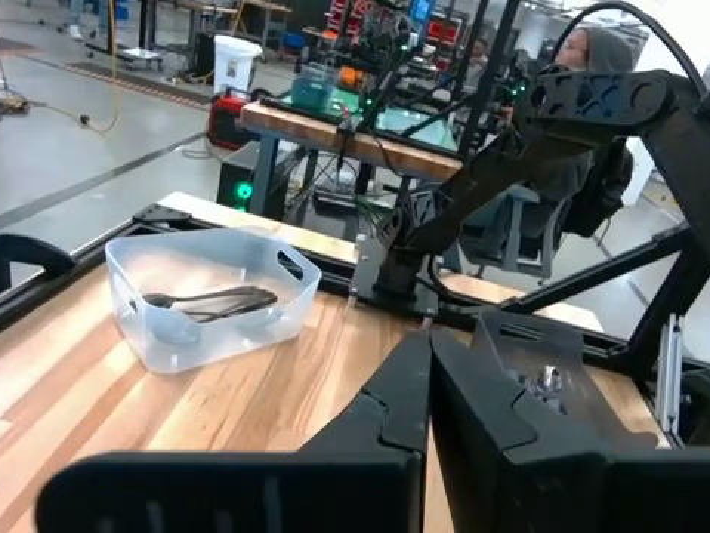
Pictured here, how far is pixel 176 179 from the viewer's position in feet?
10.397

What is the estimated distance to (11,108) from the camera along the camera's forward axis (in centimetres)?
351.3

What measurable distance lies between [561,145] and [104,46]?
618.5 centimetres

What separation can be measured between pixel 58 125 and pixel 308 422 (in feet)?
12.740

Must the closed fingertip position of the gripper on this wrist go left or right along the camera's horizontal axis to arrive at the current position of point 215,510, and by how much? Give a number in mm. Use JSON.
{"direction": "left", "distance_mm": 28}

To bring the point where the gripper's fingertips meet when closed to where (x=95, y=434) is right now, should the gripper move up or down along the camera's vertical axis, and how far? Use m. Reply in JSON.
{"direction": "down", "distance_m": 0.115}

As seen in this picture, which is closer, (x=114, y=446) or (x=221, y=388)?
(x=114, y=446)

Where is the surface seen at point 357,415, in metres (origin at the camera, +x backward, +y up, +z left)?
(-0.066, -0.021, 0.000)

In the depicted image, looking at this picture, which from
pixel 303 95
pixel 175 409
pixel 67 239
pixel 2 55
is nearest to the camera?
pixel 175 409

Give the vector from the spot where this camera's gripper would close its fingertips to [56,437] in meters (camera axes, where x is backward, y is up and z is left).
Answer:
(-0.276, -0.113, 0.249)

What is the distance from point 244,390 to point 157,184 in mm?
2882

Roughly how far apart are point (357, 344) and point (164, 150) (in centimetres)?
346.0

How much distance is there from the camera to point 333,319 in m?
0.619

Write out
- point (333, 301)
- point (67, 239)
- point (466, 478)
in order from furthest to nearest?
point (67, 239) > point (333, 301) > point (466, 478)

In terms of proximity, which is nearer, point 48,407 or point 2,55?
point 48,407

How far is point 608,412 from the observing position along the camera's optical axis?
0.493 meters

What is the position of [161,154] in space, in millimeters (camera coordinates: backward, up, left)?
(-3505, 796, 1372)

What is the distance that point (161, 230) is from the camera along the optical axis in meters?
0.695

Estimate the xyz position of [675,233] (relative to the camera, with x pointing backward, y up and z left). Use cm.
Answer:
(-57.2, 4.2, -40.1)

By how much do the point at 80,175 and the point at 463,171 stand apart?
297.3 centimetres

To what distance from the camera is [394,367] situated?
0.274 ft

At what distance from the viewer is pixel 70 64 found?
4.926m

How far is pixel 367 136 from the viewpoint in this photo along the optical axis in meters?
1.665

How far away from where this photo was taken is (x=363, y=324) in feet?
2.046

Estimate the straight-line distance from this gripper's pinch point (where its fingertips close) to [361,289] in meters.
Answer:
0.554

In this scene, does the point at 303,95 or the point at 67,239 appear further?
the point at 67,239

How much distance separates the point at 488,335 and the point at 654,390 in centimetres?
28.2
